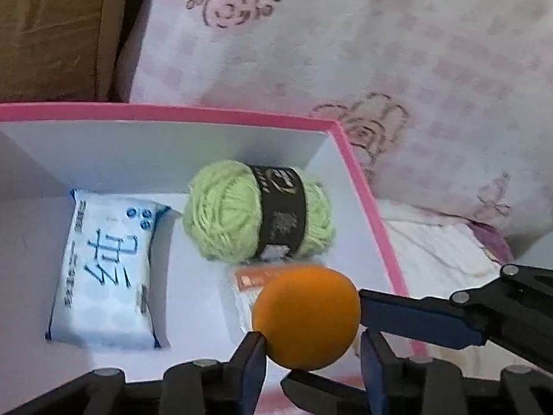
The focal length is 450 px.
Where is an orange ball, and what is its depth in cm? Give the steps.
Location: (307, 312)
Edges: (252, 318), (359, 318)
Span in the image = 359 - 252 = 107 px
Real span ~ 3.8 cm
Depth = focal length * real span / span in the image = 450 * 3.8 / 107 = 16.0 cm
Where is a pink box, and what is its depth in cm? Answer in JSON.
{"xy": [23, 157], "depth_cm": 27.3}
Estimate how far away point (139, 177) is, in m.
0.342
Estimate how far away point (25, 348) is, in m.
0.262
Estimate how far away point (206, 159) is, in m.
0.350
